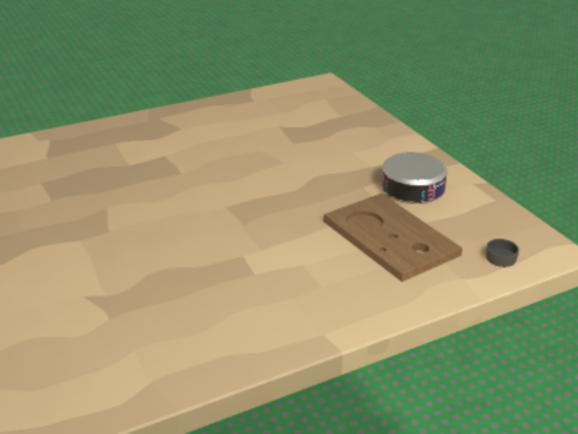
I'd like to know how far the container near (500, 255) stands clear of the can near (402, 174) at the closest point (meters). Around 0.119 m
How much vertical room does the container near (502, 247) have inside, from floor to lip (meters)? Around 0.012 m
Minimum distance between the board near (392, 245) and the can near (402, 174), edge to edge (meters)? Around 0.012 m
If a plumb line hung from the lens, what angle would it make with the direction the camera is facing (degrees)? Around 58 degrees
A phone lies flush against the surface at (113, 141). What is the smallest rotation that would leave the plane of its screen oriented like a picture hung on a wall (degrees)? Around 90 degrees
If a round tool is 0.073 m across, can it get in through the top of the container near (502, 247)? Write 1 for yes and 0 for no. 0
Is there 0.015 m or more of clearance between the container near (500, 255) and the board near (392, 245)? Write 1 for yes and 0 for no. 1
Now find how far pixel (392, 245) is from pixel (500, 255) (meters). Around 0.124 m
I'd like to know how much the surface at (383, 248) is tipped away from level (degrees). Around 2 degrees
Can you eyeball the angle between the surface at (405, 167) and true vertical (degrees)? Around 90 degrees
